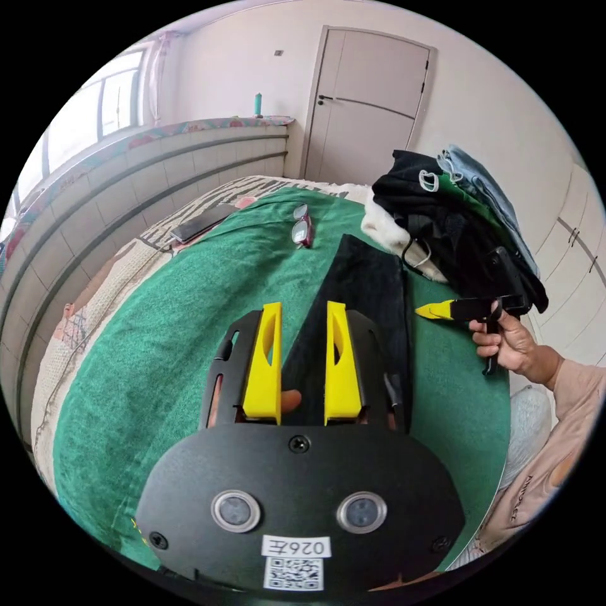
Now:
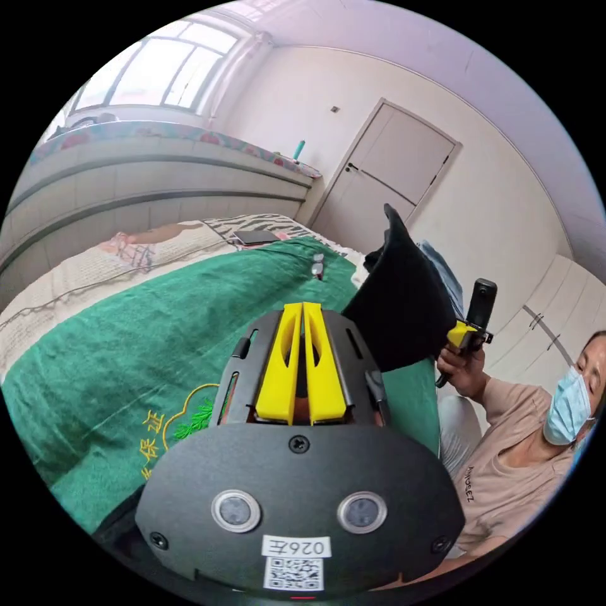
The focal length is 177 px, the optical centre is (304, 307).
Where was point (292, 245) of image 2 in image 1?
[256, 211]
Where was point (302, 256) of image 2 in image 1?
[273, 221]
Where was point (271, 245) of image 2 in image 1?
[221, 226]
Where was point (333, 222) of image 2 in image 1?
[326, 161]
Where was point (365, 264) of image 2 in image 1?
[376, 200]
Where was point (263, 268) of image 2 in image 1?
[202, 272]
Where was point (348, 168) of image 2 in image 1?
[320, 102]
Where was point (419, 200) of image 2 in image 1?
[416, 112]
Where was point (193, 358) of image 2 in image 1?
[136, 464]
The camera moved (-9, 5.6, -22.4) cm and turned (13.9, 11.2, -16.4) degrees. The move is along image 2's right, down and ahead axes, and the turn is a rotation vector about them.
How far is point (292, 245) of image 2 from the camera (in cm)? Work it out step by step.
Match in image 1: (256, 211)
Lens distortion: too large to triangulate
Depth by eye ~ 63.3 cm
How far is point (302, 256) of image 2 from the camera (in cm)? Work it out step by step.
Match in image 1: (273, 221)
Lens distortion: too large to triangulate
Depth by eye ~ 60.7 cm
